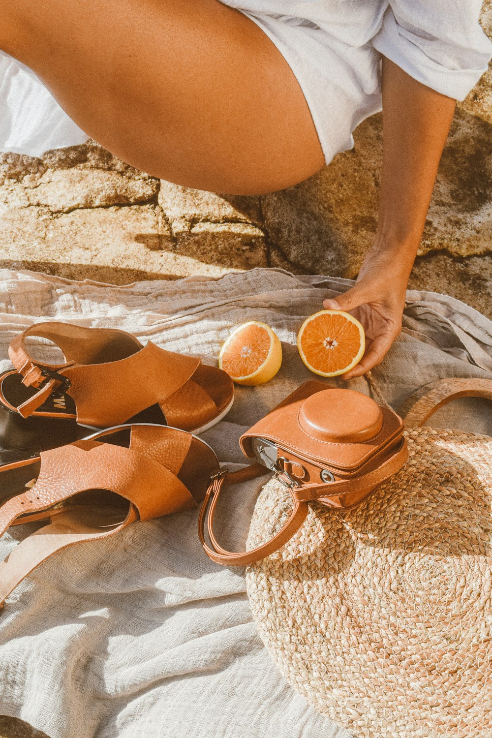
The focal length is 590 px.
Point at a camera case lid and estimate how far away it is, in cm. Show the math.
Location: (326, 426)
Edge pixels: (243, 434), (402, 428)
Apparent size = sqrt((402 - 243)**2 + (434 - 428)**2) = 159 px
Real size ~ 13.7 cm
Distance = focal length * real size / apparent size = 590 * 13.7 / 159 = 50.8 cm
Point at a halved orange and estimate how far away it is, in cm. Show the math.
Location: (331, 342)
Edge pixels: (298, 351), (363, 333)
Apparent size = sqrt((363 - 298)**2 + (351 - 333)**2) = 67 px
Real size ~ 7.5 cm
Distance = focal length * real size / apparent size = 590 * 7.5 / 67 = 66.0 cm
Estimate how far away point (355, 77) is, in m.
0.643
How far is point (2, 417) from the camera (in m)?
0.617
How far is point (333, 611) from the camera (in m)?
0.504
